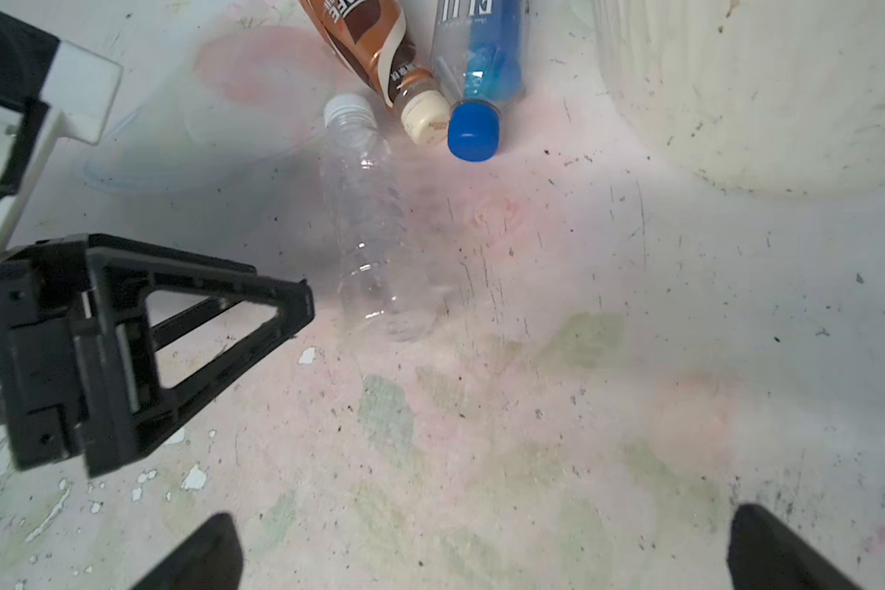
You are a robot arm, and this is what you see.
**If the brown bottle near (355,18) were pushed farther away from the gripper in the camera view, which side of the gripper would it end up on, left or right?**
left

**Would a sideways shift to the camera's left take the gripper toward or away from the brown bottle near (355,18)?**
toward

